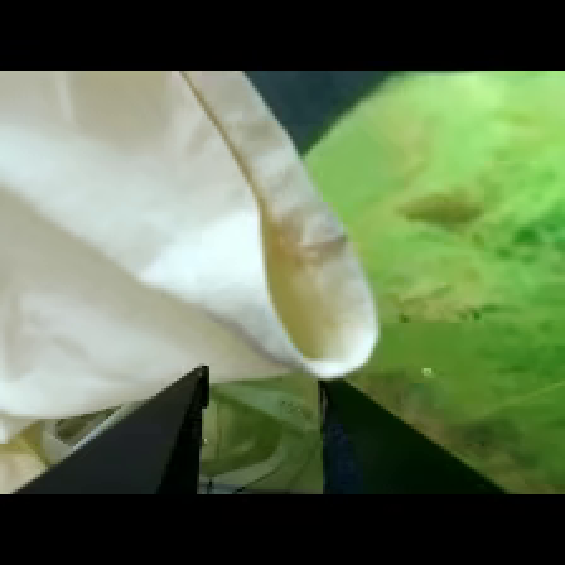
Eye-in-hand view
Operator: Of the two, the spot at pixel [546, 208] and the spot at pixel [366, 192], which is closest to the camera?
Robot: the spot at pixel [546, 208]
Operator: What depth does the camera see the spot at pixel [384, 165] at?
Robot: approx. 17 centimetres
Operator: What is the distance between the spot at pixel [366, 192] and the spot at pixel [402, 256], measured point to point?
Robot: approx. 2 centimetres
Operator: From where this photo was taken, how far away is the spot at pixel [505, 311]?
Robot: approx. 17 centimetres
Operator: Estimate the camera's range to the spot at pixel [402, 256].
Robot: approx. 18 centimetres
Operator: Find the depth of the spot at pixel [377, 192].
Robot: approx. 18 centimetres
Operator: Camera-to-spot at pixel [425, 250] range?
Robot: approx. 18 centimetres
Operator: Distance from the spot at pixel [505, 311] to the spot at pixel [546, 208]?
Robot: approx. 3 centimetres
